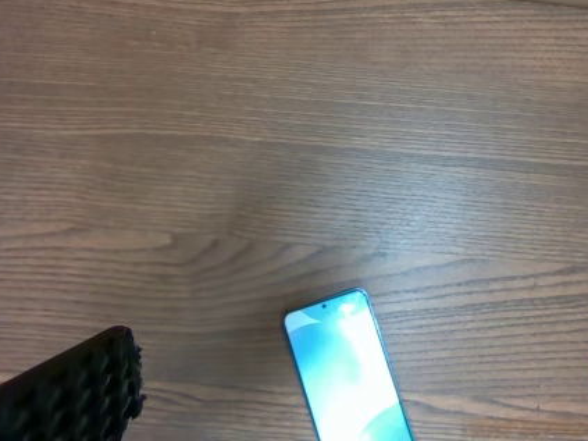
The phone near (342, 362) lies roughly 12.1 in from the fingertips.
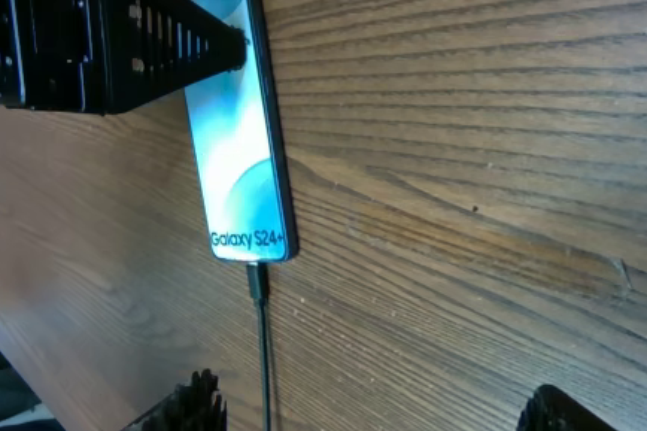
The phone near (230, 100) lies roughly 8.9 in from the fingertips.
